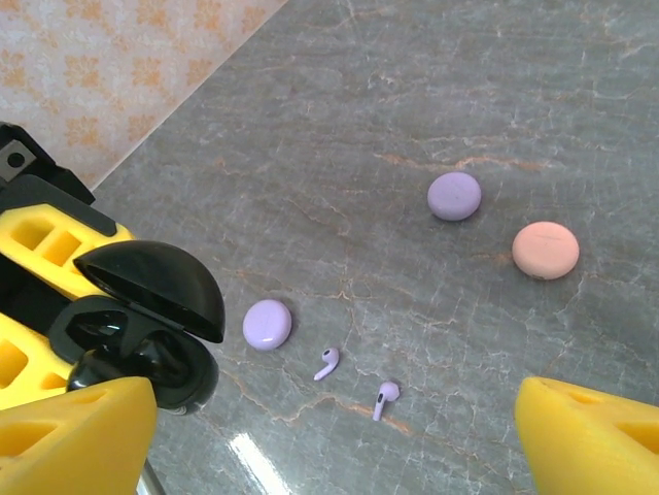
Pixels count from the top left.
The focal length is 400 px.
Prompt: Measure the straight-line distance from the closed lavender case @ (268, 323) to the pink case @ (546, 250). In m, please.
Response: 0.253 m

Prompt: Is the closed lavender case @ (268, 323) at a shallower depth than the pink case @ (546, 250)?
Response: no

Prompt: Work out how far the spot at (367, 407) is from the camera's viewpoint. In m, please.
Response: 0.336 m

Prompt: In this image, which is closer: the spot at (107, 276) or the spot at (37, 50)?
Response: the spot at (107, 276)

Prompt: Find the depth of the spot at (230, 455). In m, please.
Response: 0.357 m

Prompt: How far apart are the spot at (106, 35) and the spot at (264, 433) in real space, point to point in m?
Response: 0.609 m

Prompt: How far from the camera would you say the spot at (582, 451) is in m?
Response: 0.071 m

